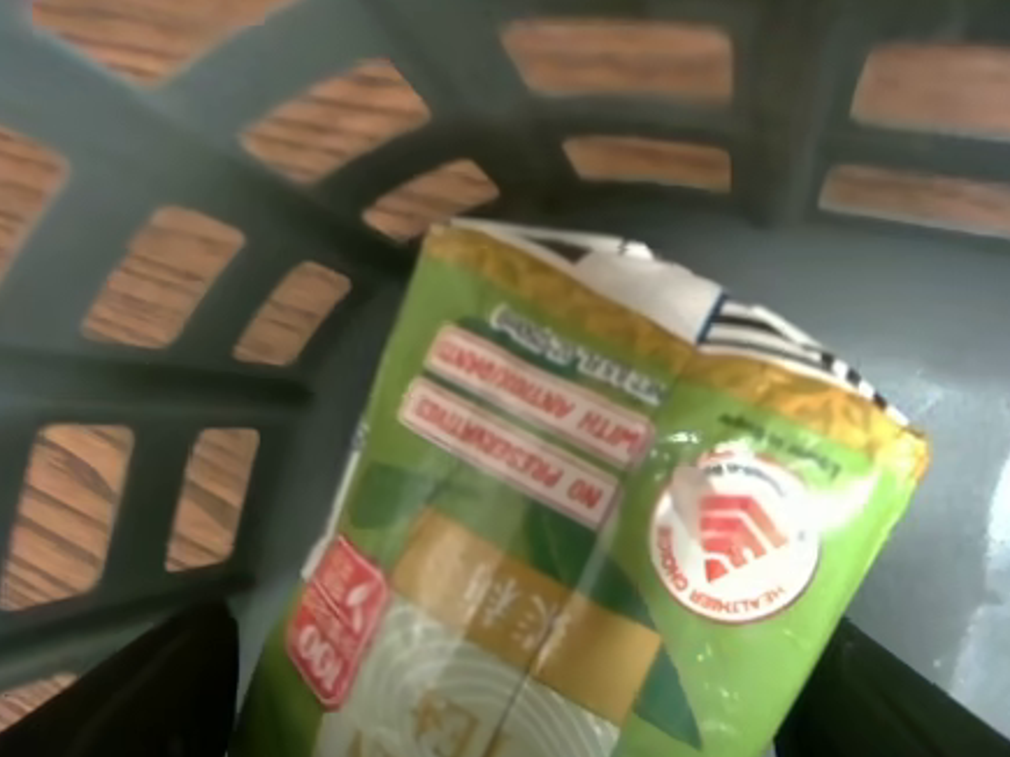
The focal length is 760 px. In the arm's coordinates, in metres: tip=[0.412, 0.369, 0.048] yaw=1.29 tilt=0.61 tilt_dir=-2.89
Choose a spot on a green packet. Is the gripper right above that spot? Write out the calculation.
Green packet: pixel (604, 530)
Spot straight below the gripper: (483, 639)
Error right in the image ≈ 0.021 m
Error up in the image ≈ 0.018 m
Image right, in the arm's axes = (cos(yaw), sin(yaw)) = (cos(1.29), sin(1.29)) = (0.277, 0.961)
Image up, in the arm's axes = (-sin(yaw), cos(yaw)) = (-0.961, 0.277)
Move = error right × image right + error up × image up = 0.021 × (0.277, 0.961) + 0.018 × (-0.961, 0.277) = (-0.011, 0.025) m
Target = tip + move = (0.412, 0.369) + (-0.011, 0.025) = (0.401, 0.394) m
Length of the move = √((-0.011)² + 0.025²) = 0.027 m
Lined up (within 0.02 m)? 0.027 ≥ 0.02, so no
